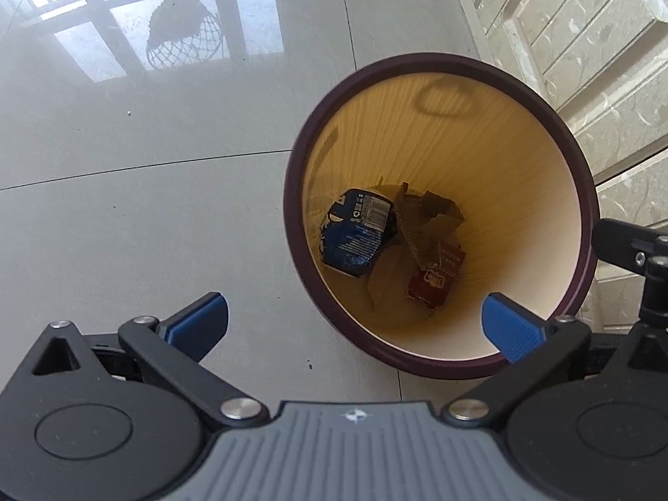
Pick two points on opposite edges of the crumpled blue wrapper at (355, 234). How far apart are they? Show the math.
True size: about 10.3 cm
Edges: (339, 271), (374, 193)
Size in the image = sqrt((374 - 339)^2 + (271 - 193)^2) = 85 px
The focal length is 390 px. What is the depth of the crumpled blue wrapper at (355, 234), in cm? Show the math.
Distance from the camera = focal length * true size / size in the image = 390 * 10.3 / 85 = 47.3 cm
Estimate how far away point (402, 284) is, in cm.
48.2
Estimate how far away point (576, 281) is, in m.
0.26
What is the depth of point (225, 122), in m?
0.54
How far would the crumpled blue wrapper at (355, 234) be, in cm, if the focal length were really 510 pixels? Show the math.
Distance from the camera = focal length * true size / size in the image = 510 * 10.3 / 85 = 61.8 cm
